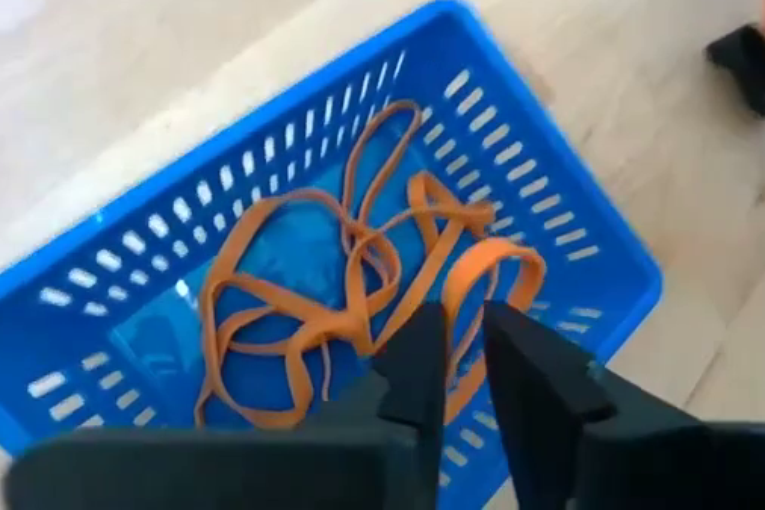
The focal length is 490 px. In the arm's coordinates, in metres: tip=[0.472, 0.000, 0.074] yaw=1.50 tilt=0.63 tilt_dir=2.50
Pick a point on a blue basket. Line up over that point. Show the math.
Blue basket: pixel (64, 350)
Spot straight below the gripper: (375, 327)
Error right in the picture ≈ -0.087 m
Error up in the picture ≈ -0.006 m
Picture right, in the arm's axes = (cos(yaw), sin(yaw)) = (cos(1.50), sin(1.50)) = (0.071, 0.997)
Picture up, in the arm's axes = (-sin(yaw), cos(yaw)) = (-0.997, 0.071)
Move = error right × picture right + error up × picture up = -0.087 × (0.071, 0.997) + (-0.006) × (-0.997, 0.071) = (0.000, -0.087) m
Goal = tip + move = (0.472, 0.000) + (0.000, -0.087) = (0.472, -0.087) m
Distance to move = √(0.000² + (-0.087)²) = 0.087 m
Lined up already (within 0.02 m)? 0.087 ≥ 0.02, so no
